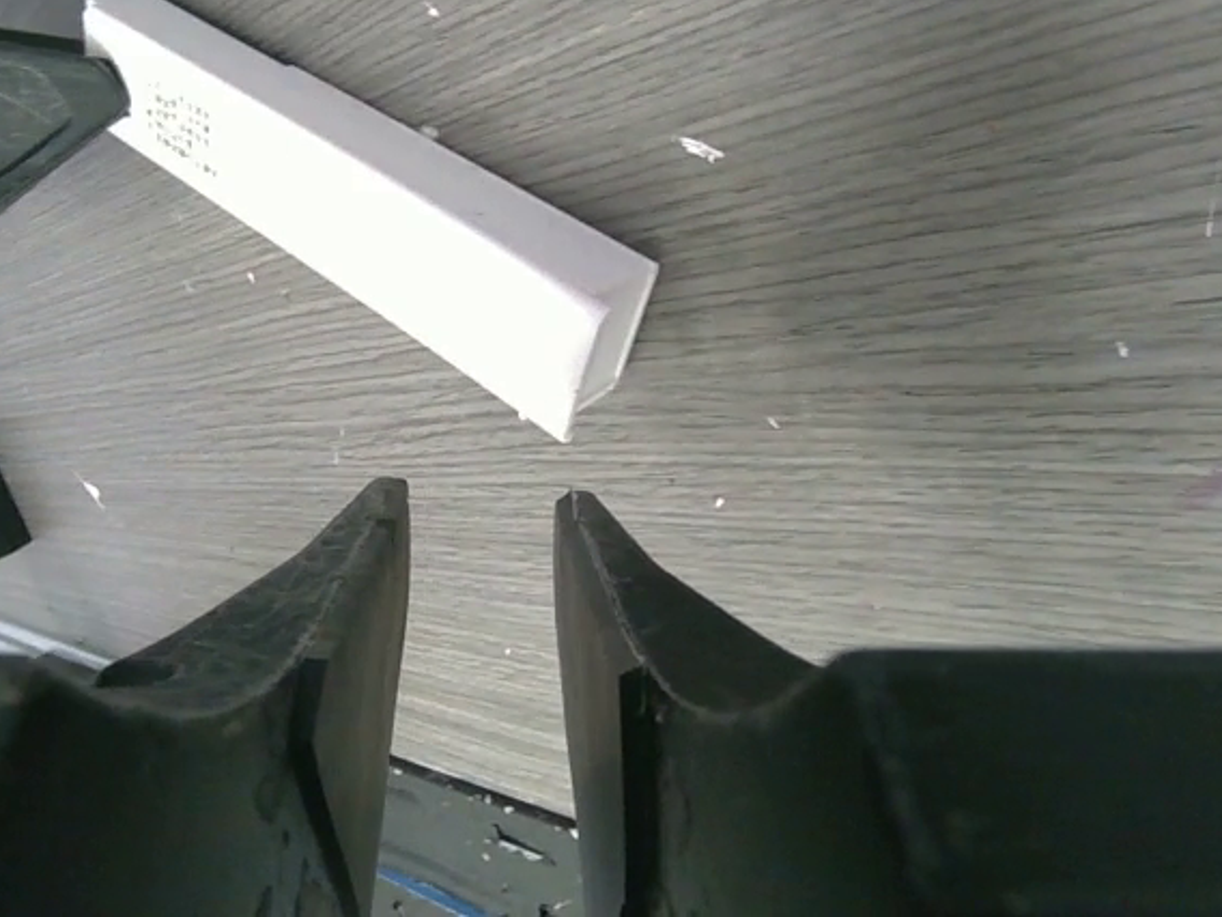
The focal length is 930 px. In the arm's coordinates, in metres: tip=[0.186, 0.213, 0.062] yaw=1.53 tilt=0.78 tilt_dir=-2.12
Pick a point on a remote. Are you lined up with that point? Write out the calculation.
Remote: at (379, 207)
Where the gripper would land if lowered vertically: (656, 387)
Gap right in the image ≈ -0.048 m
Gap up in the image ≈ 0.032 m
Image right, in the arm's axes = (cos(yaw), sin(yaw)) = (cos(1.53), sin(1.53)) = (0.041, 0.999)
Image up, in the arm's axes = (-sin(yaw), cos(yaw)) = (-0.999, 0.041)
Move = gap right × image right + gap up × image up = -0.048 × (0.041, 0.999) + 0.032 × (-0.999, 0.041) = (-0.034, -0.047) m
New position = tip + move = (0.186, 0.213) + (-0.034, -0.047) = (0.152, 0.166) m
Length of the move = √((-0.034)² + (-0.047)²) = 0.058 m
Lined up (within 0.02 m)? 0.058 ≥ 0.02, so no
